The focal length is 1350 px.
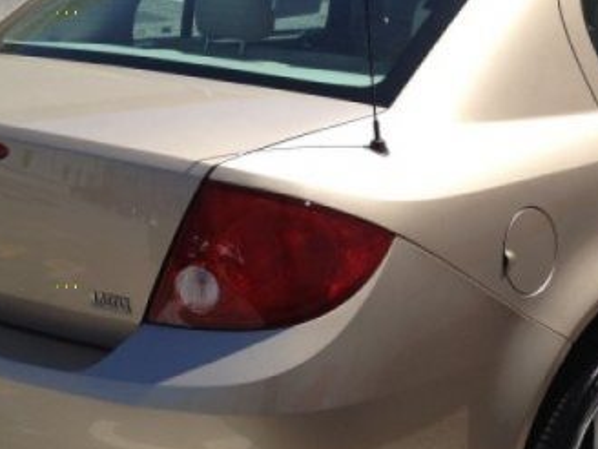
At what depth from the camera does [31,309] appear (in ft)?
8.52

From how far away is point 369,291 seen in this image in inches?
92.0

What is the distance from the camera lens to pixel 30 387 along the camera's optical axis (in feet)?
8.11

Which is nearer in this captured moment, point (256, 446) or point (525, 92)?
point (256, 446)

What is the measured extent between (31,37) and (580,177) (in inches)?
56.1

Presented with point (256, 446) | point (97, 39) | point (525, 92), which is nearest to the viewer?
point (256, 446)

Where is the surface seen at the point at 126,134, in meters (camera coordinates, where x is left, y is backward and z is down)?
(0.32, -2.53, -0.17)

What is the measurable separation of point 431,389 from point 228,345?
0.37 m

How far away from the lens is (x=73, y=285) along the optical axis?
252 centimetres

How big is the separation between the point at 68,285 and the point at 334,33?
33.9 inches

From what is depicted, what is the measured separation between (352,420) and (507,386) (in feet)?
1.18

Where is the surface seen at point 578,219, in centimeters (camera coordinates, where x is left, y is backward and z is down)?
(-56, -267, -1)

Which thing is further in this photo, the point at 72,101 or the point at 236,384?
the point at 72,101

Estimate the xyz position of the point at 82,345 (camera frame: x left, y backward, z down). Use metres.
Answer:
(0.39, -2.52, 0.22)

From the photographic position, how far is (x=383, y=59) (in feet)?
9.08

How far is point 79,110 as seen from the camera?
2.68 meters

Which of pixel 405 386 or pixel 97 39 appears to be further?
pixel 97 39

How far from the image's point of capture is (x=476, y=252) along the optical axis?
8.11 feet

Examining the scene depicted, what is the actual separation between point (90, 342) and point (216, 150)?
0.42 m

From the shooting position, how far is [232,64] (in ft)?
9.62

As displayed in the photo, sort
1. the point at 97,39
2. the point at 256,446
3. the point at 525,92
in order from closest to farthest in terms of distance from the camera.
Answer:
the point at 256,446 → the point at 525,92 → the point at 97,39

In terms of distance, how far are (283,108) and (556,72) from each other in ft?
1.99

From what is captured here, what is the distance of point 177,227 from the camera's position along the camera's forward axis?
2.39 metres
